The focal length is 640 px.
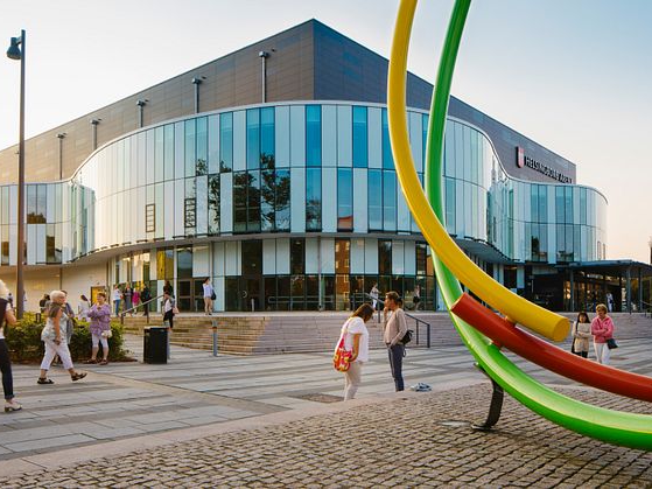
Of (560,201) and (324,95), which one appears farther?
(560,201)

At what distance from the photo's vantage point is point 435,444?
6085mm

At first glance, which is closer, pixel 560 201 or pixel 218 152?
pixel 218 152

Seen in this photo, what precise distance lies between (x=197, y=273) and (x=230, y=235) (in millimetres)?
4471

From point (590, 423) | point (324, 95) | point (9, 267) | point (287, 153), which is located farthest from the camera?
point (9, 267)

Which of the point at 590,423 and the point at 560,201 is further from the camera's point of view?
the point at 560,201

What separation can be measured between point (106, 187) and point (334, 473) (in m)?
43.5

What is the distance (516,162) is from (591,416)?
63508 millimetres

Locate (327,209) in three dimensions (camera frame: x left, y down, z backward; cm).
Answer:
(-7, -196, -3573)

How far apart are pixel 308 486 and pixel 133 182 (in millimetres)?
39732

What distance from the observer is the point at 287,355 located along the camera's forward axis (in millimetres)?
19450

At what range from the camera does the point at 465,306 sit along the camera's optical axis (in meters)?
6.04

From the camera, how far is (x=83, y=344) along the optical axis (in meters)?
16.7

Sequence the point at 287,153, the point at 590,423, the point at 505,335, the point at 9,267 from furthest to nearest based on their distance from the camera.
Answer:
1. the point at 9,267
2. the point at 287,153
3. the point at 505,335
4. the point at 590,423

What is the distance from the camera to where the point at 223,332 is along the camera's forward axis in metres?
23.0

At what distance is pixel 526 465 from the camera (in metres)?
5.35

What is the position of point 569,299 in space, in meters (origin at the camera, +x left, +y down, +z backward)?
(-22.00, 4.94, -57.11)

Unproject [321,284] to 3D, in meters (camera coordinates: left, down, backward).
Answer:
(0.26, 2.28, -36.84)

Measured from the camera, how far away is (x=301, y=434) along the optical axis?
21.5ft

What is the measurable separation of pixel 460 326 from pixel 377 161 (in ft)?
98.3

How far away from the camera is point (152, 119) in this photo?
53.4 m

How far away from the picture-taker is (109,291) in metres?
50.1

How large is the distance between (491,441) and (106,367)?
1162 cm
